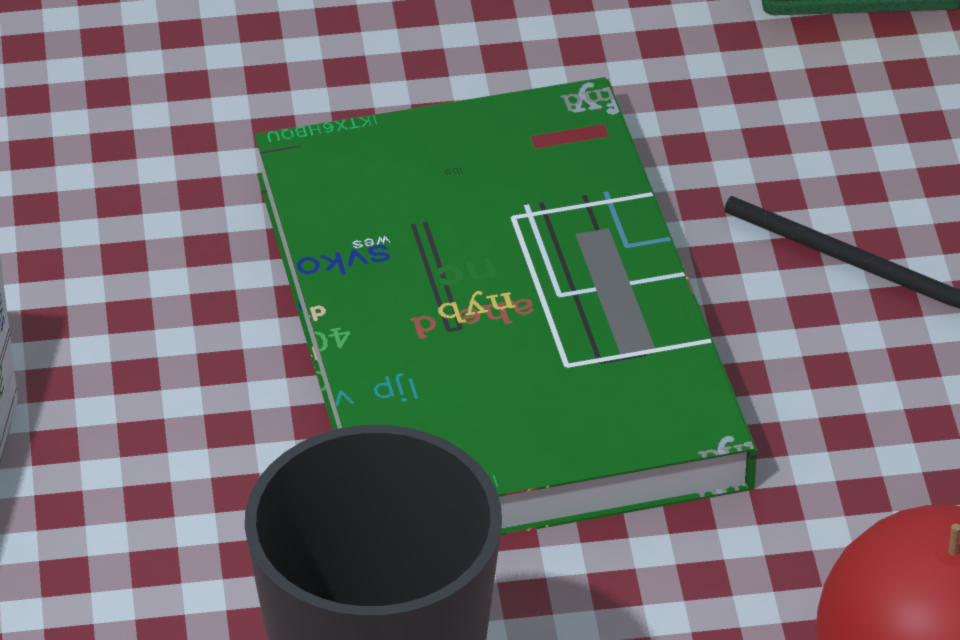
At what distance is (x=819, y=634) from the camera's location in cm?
108.8

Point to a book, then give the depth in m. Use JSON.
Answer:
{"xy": [508, 300], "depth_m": 1.208}

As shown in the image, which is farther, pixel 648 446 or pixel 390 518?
pixel 648 446

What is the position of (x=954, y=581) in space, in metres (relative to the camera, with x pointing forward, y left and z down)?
(1.065, -0.128, 0.071)

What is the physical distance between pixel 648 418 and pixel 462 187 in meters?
0.115

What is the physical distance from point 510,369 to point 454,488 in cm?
15.0

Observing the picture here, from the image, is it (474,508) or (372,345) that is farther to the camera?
(372,345)

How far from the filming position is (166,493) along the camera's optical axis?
3.858 feet

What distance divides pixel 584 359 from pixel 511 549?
67mm

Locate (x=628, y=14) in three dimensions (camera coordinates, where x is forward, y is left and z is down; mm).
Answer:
(1331, -50, -103)

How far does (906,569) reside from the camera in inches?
42.10

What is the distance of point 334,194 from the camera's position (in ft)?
4.074

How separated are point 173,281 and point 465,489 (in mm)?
231

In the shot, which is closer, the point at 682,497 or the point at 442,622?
the point at 442,622

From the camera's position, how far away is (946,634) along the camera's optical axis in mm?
1060

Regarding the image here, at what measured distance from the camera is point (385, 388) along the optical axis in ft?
3.875

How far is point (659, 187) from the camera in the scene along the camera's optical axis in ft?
4.167

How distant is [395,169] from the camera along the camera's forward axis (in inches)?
49.20
